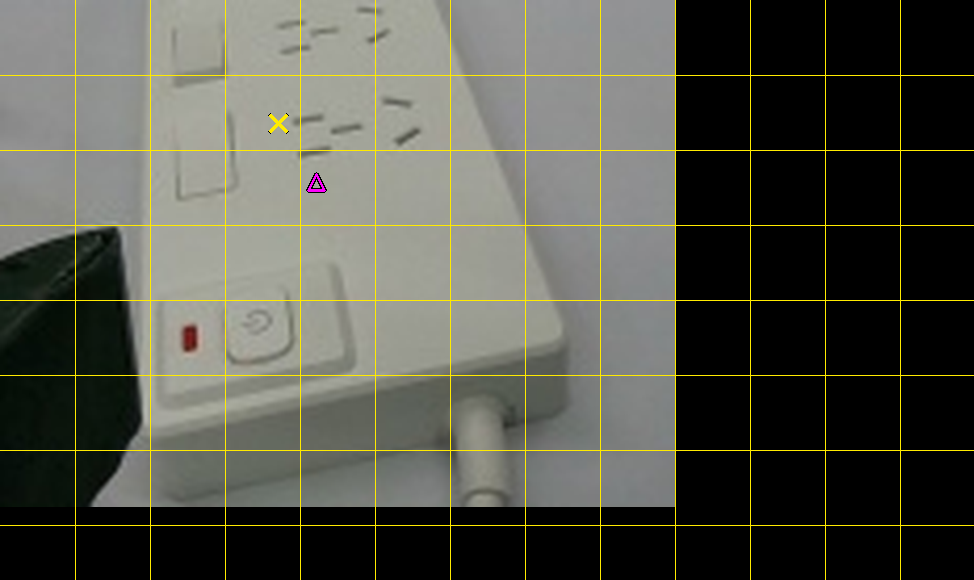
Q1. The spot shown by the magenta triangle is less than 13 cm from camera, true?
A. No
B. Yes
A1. A. No

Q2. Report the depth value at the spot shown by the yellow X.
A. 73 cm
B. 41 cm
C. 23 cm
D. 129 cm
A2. C. 23 cm

